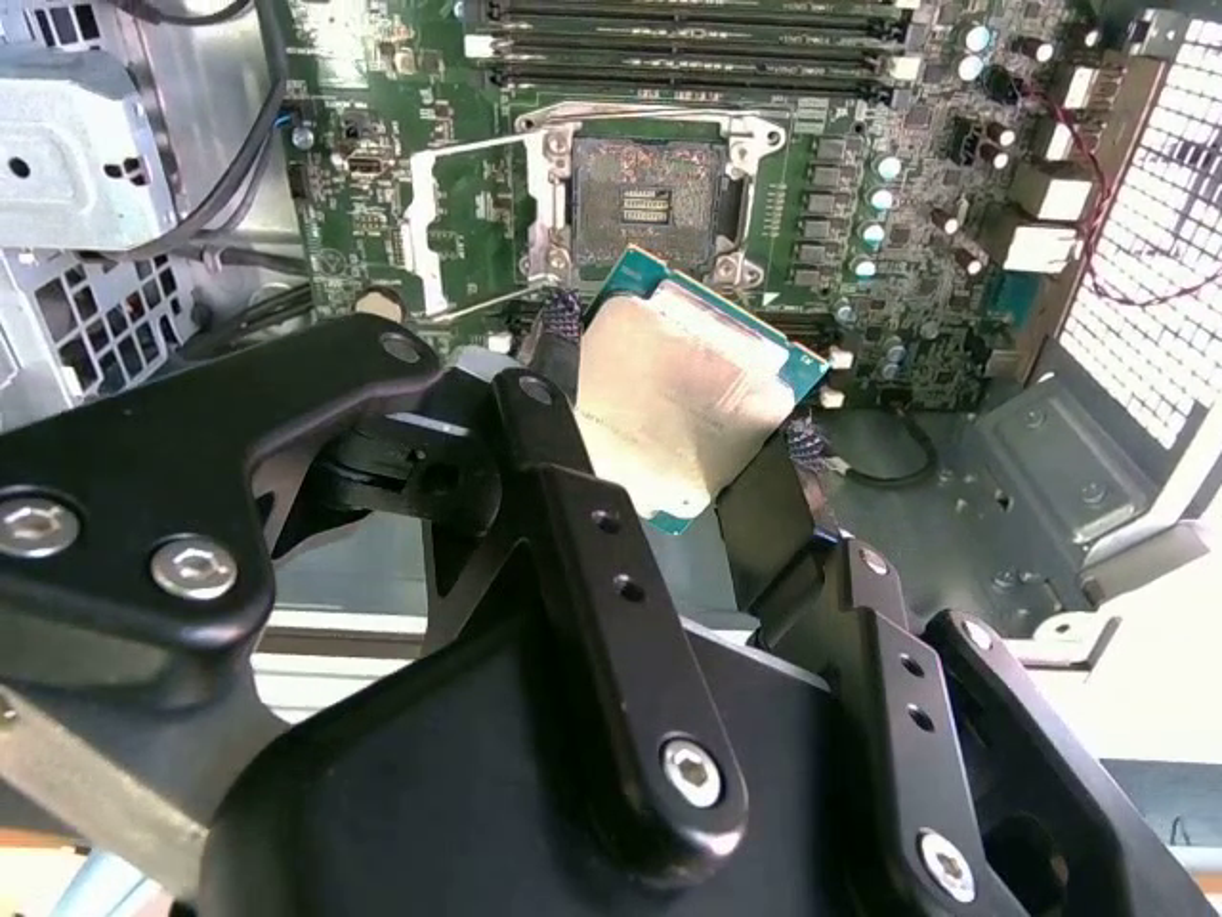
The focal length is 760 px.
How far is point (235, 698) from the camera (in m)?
0.065
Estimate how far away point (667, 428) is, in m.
0.149
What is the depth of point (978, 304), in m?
0.325
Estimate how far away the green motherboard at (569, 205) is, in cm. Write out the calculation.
Actual size ≈ 28.2 cm
Opposite edges: (296, 205), (1001, 205)
Size in the image = 1001 − 296 = 705 px
Depth = focal length × actual size ÷ size in the image = 760 × 28.2 ÷ 705 = 30.4 cm
